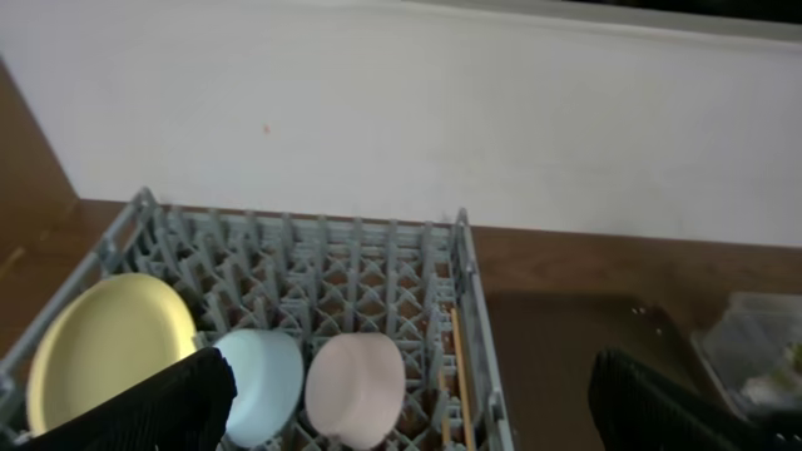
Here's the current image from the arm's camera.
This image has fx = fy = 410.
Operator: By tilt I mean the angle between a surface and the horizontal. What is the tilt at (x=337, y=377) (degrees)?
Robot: 52
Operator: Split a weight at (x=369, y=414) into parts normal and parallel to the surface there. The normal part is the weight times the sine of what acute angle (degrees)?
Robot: 45
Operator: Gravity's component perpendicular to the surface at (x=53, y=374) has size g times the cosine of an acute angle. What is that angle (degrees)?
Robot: 86
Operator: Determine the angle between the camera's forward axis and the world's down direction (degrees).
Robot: 50
